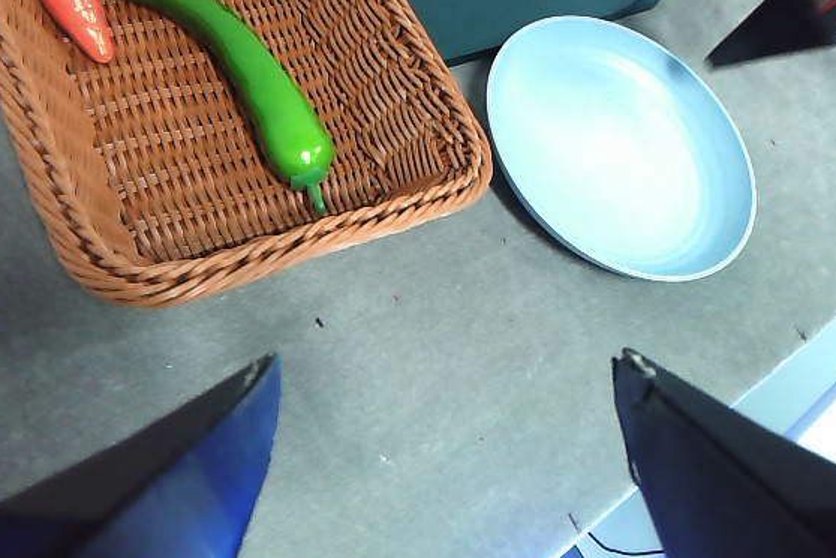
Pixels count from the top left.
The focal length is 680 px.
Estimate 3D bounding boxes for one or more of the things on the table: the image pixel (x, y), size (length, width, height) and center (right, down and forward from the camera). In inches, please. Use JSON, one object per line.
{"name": "light blue plate", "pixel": [615, 146], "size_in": [7.4, 7.0, 0.9], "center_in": [5.3, -3.5, 17.4]}

